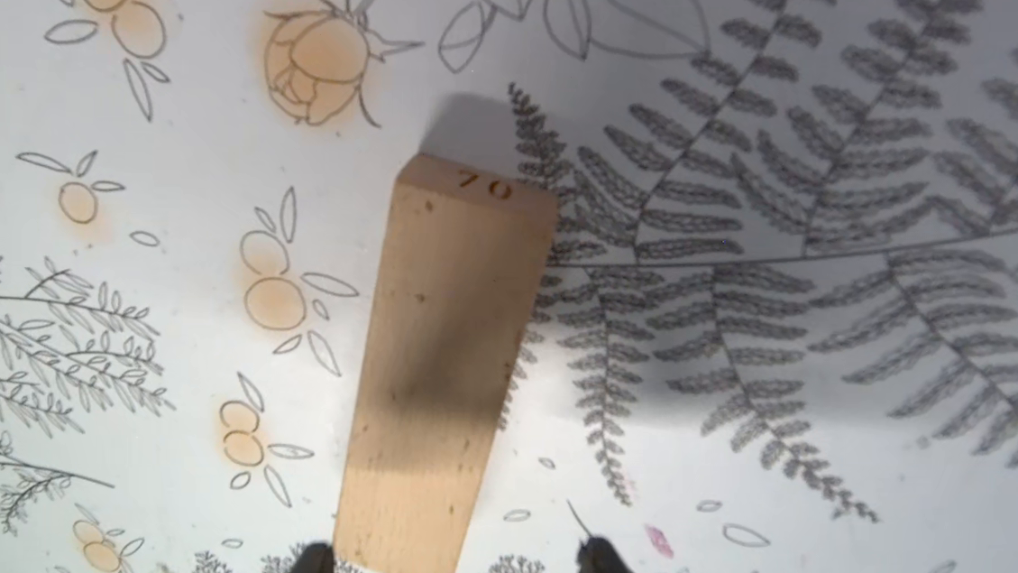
the tan block near [446, 368] width (real) (centimetres) = 2.5
lens-to-tan block near [446, 368] distance (centimetres) = 10.2
the tan block near [446, 368] max extent (centimetres) = 7.7
